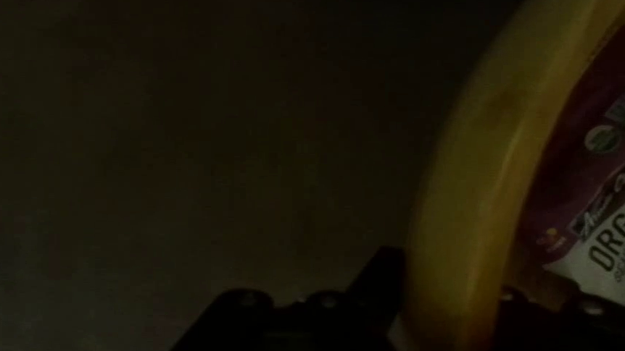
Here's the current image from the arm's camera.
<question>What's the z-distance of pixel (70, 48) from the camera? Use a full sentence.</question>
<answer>The image puts pixel (70, 48) at a depth of 28.9 cm.</answer>
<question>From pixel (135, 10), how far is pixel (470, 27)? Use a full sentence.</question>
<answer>A string stretched from pixel (135, 10) to pixel (470, 27) would measure 20.8 cm.</answer>
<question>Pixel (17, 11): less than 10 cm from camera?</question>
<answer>no</answer>
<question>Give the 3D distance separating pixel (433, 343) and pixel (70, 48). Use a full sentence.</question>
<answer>The straight-line distance between pixel (433, 343) and pixel (70, 48) is 26.2 cm.</answer>
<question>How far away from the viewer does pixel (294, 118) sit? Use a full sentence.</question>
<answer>Pixel (294, 118) sits 31.9 cm from the camera.</answer>
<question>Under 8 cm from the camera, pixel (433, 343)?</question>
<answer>no</answer>
